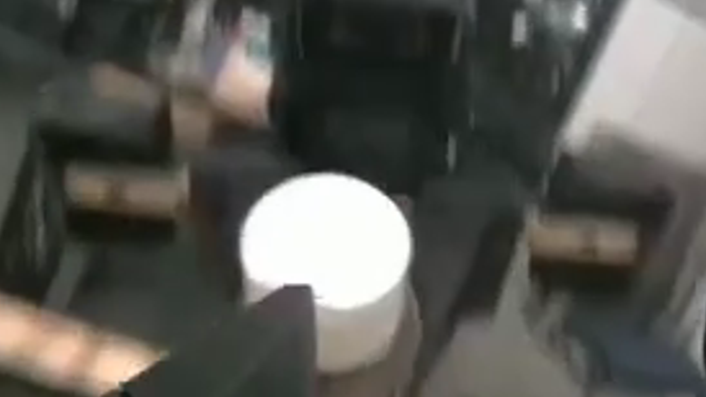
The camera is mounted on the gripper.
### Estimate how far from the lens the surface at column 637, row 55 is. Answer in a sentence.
The camera sees the surface at column 637, row 55 at a depth of 14.8ft.

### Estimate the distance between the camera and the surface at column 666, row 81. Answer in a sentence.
The surface at column 666, row 81 has a depth from the camera of 14.7ft.

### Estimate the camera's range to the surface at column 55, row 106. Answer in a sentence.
Measured from the camera, the surface at column 55, row 106 is 0.8ft away.

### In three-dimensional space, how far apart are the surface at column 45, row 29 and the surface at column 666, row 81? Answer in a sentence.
The surface at column 666, row 81 lies at a distance from the surface at column 45, row 29 of about 11.0ft.

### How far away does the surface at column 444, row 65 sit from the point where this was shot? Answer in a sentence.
The distance between the lens and the surface at column 444, row 65 is 0.8ft.

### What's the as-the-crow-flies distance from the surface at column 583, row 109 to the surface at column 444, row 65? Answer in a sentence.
The distance separating the surface at column 583, row 109 and the surface at column 444, row 65 is roughly 15.0ft.

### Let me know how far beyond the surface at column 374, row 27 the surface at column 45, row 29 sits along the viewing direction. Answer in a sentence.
The camera's distance to the surface at column 45, row 29 is greater than its distance to the surface at column 374, row 27 by 14.2ft.

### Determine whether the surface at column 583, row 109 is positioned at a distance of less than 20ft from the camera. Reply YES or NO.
YES

